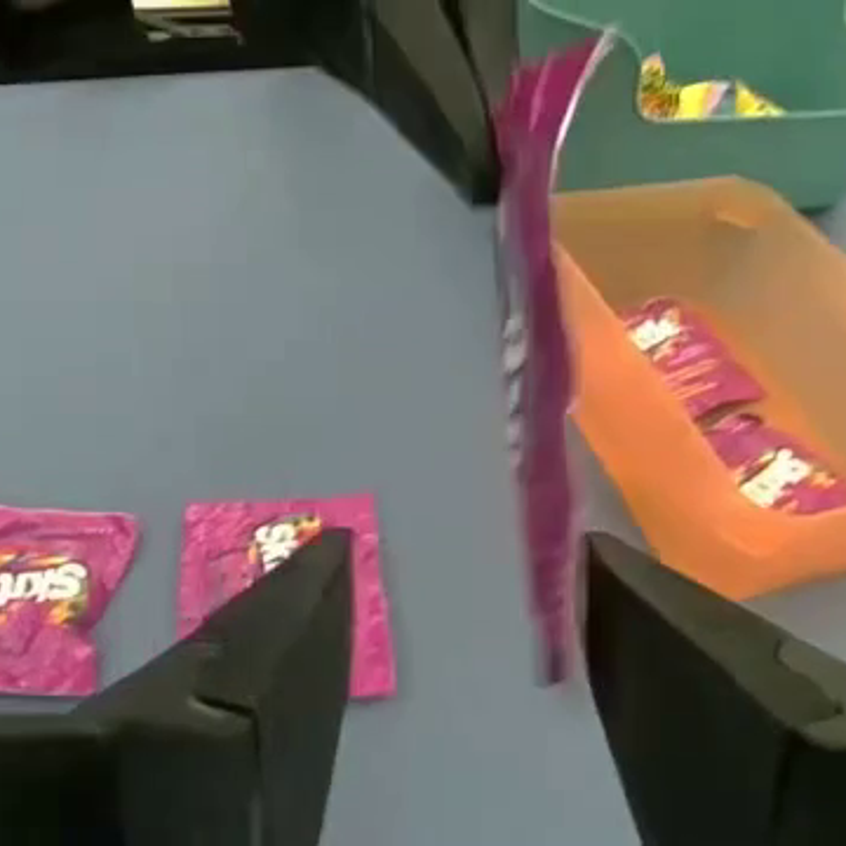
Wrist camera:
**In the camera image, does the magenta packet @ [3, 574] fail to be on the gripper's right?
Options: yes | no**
yes

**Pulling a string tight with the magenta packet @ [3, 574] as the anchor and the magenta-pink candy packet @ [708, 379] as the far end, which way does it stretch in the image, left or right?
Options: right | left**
right

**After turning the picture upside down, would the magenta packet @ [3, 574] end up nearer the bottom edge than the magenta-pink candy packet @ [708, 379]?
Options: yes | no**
no

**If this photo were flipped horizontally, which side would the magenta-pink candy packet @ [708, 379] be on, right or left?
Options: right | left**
left

